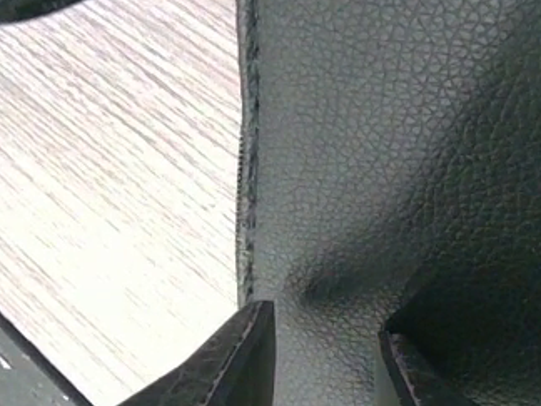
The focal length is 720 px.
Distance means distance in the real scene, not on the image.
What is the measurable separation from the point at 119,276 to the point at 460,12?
0.532ft

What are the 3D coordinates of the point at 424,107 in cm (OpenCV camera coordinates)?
(2.6, -1.6, 12.3)

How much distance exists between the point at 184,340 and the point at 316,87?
0.405ft

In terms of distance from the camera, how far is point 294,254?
15.2 cm

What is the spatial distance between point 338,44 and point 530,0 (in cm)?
3.5

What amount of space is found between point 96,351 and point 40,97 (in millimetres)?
92

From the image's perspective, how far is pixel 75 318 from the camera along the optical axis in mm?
269

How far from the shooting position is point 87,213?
244 mm

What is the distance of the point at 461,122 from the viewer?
119mm

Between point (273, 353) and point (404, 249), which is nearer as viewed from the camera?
point (404, 249)

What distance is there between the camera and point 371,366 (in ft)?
0.490

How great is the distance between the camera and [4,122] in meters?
0.259

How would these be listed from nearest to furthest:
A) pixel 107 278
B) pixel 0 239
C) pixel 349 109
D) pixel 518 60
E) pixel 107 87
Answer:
pixel 518 60, pixel 349 109, pixel 107 87, pixel 107 278, pixel 0 239

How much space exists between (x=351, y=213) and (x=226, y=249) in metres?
0.076

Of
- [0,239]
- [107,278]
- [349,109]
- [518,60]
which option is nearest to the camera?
[518,60]

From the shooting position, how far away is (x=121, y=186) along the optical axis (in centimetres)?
23.0

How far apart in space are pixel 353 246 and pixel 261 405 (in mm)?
37

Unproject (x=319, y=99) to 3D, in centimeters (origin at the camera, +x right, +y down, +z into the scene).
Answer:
(0.9, -1.9, 13.5)

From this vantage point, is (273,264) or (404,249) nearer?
(404,249)

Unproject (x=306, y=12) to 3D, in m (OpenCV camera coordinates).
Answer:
(0.007, -0.034, 0.131)

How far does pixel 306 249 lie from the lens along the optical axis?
5.87 inches

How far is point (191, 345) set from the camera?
0.760 feet

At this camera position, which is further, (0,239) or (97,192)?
(0,239)
